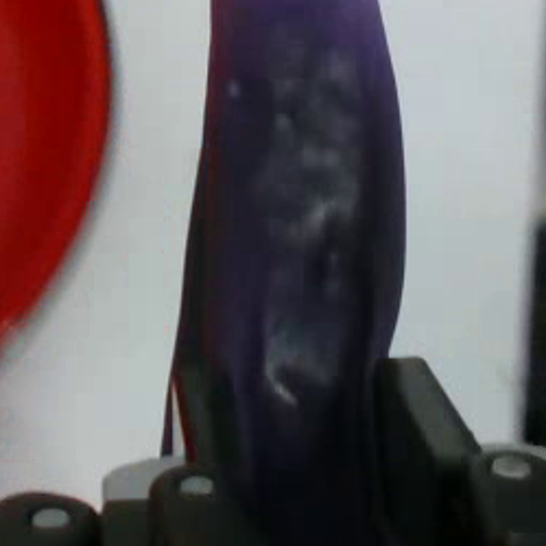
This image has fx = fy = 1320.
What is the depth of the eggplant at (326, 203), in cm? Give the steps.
True span ≈ 3.1 cm
Opposite edges: (192, 207), (404, 202)
Span in the image = √((404 − 192)² + (207 − 202)²) = 212 px
Distance from the camera = focal length × true span / span in the image = 1320 × 3.1 / 212 = 19.3 cm
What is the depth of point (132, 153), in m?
0.405
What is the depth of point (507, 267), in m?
0.408
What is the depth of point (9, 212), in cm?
38.4
